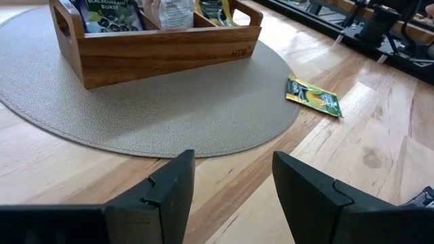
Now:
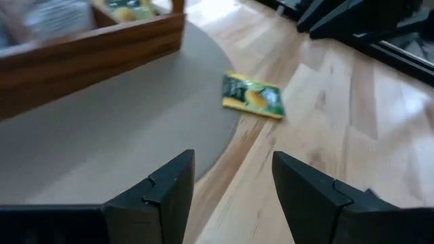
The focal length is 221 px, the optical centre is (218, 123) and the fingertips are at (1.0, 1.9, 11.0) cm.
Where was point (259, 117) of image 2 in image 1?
[317, 113]
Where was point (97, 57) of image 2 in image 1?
[195, 48]
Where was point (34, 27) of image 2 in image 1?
[162, 22]
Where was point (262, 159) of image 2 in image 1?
[318, 145]
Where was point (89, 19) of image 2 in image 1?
[192, 23]
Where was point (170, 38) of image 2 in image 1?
[246, 45]
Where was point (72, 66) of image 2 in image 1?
[178, 51]
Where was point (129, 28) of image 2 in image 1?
[221, 30]
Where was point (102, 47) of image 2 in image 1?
[200, 41]
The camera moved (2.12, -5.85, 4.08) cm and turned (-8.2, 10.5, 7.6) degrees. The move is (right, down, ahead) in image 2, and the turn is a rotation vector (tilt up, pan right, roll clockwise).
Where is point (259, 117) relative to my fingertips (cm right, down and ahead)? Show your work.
In image 1: (317, 113)
Lens distortion: small
With the camera's turn undone = (317, 113) rotated by (8.2, -10.5, -7.6) degrees = (269, 73)
Shift in y = 73 - 117 = -44 px
Pixels from centre = 73 - 123 = -50 px
Depth = (focal length × move down - pixels from centre × move ahead) / shift = (221 × (-5.85) - (-50) × 4.08) / (-44) = (-1292.85 - (-204)) / (-44) = -1088.85 / (-44) = 24.7 cm
Right of the camera = (x - centre x) × depth / focal length = (259 - 218) × 24.7 / 221 = 4.6 cm
Down from the camera = (y - centre y) × depth / focal length = (117 - 123) × 24.7 / 221 = -0.7 cm
Offset = (right, down, depth) - fingertips = (4.6, -0.7, 24.7) - (1.0, 1.9, 11.0) = (3.6, -2.6, 13.7) cm
Would the fingertips close on that exact spot? no
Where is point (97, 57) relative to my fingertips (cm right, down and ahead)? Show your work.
In image 1: (195, 48)
Lens distortion: small
With the camera's turn undone = (195, 48) rotated by (8.2, -10.5, -7.6) degrees = (137, 14)
Shift in y = 14 - 57 = -43 px
Pixels from centre = 14 - 123 = -109 px
Depth = (focal length × move down - pixels from centre × move ahead) / shift = (221 × (-5.85) - (-109) × 4.08) / (-43) = (-1292.85 - (-444.72)) / (-43) = -848.13 / (-43) = 19.7 cm
Right of the camera ≈ -11.0 cm
Down from the camera ≈ -6.0 cm
Offset = (right, down, depth) - fingertips = (-11.0, -6.0, 19.7) - (1.0, 1.9, 11.0) = (-12.0, -7.9, 8.7) cm
Would the fingertips close on that exact spot? no
